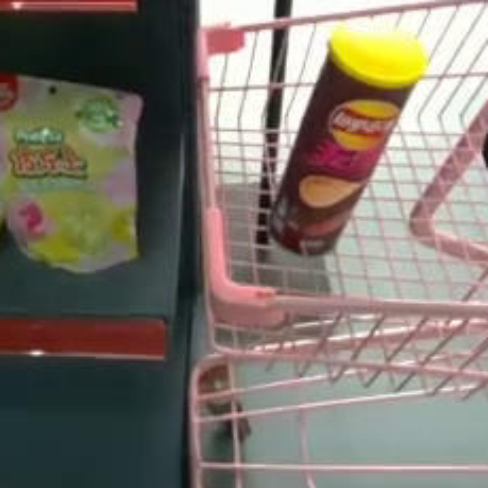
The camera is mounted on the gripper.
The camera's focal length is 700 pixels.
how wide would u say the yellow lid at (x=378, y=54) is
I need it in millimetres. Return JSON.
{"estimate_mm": 67}
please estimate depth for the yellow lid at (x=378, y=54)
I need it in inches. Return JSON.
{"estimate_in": 19.0}
